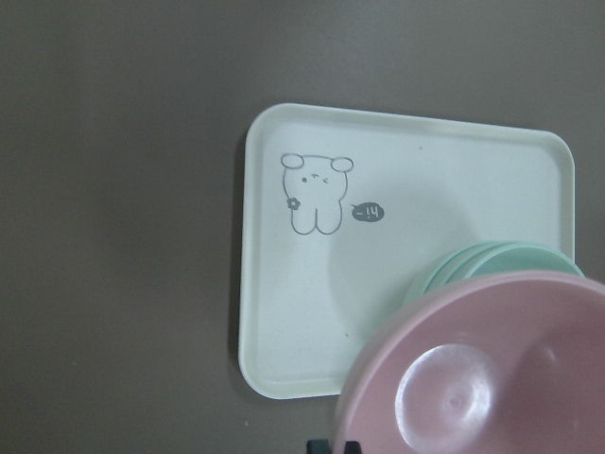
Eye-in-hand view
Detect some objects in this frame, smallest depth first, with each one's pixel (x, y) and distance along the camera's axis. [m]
1. mint green bowl: [513, 256]; 0.303 m
2. mint green bowl: [463, 255]; 0.307 m
3. mint green bowl: [420, 284]; 0.320 m
4. white tray: [342, 207]; 0.351 m

